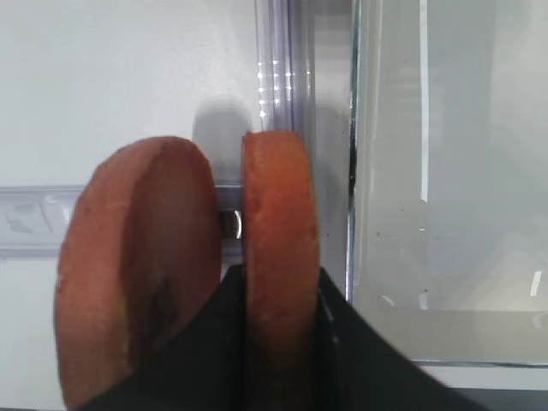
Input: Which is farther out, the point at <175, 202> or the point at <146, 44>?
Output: the point at <146, 44>
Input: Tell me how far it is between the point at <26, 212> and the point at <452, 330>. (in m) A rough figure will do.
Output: 0.20 metres
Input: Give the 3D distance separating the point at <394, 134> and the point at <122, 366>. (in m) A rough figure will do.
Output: 0.13 metres
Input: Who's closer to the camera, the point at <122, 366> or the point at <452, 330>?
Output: the point at <122, 366>
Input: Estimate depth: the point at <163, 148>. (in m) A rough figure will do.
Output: 0.12 metres
